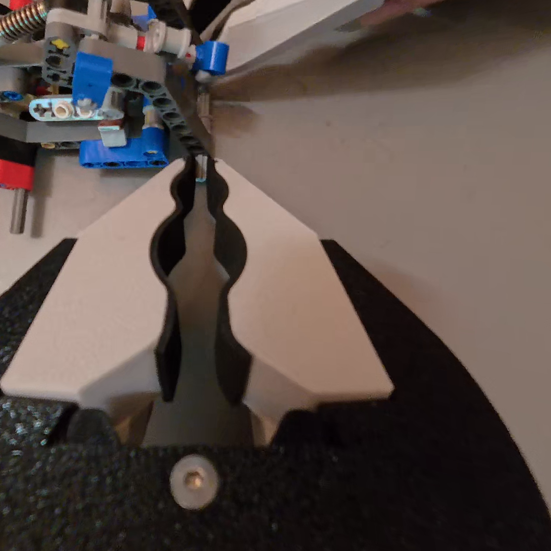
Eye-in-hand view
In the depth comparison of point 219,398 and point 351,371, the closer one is point 351,371.
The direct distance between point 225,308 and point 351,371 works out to 0.025 m.
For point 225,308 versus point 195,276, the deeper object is point 195,276.
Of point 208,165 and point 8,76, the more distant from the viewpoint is point 208,165.
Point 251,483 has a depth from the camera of 0.055 m.
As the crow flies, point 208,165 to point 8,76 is 0.068 m.
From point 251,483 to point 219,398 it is 0.090 m.
